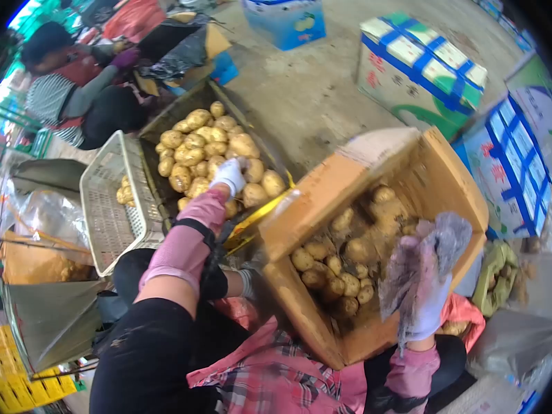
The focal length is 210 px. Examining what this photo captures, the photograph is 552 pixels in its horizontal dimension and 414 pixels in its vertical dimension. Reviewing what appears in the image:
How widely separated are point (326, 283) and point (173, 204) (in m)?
0.584

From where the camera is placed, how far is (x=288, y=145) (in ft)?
2.630

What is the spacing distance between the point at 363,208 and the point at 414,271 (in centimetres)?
47.3

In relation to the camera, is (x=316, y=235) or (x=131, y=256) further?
(x=316, y=235)

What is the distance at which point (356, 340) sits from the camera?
0.394 metres

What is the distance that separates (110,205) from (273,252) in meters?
0.954

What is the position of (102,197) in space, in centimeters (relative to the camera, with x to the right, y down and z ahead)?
(-86.5, -6.5, 79.7)

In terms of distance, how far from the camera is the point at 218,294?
51.2 centimetres

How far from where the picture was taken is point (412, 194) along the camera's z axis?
23.13 inches

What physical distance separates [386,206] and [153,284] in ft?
2.399

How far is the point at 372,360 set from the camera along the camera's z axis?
1.048ft

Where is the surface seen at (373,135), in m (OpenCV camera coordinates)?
(0.229, -0.170, 0.439)

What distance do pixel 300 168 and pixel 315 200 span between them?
0.395 m

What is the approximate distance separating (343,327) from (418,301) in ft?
1.244

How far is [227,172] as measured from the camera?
1.703ft

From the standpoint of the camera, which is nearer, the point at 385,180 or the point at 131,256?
the point at 131,256

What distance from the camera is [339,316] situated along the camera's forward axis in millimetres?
556

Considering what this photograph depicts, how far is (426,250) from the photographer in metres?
0.213

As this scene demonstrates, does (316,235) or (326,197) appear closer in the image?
(326,197)

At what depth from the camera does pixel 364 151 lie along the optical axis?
423 mm

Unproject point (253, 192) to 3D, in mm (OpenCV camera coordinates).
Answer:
(-65, -43, 606)
